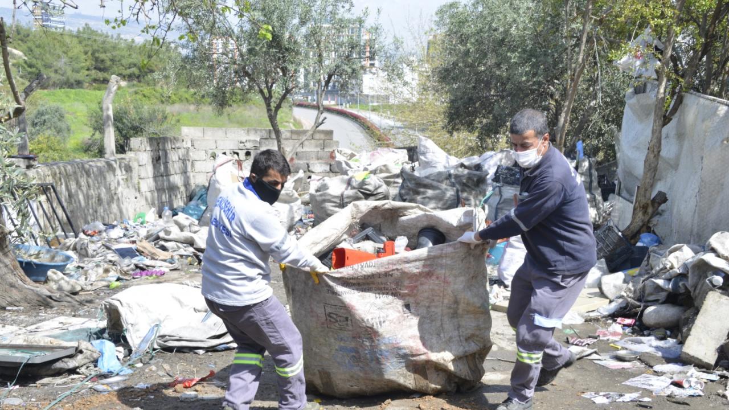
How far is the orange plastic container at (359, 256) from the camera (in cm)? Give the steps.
Endpoints: (331, 259), (394, 247)
True span ≈ 37.7 cm
Span in the image = √((394 - 331)² + (259 - 247)²) = 64 px
Focal length ≈ 630 px
Distance = focal length · true span / span in the image = 630 · 37.7 / 64 = 371.1 cm
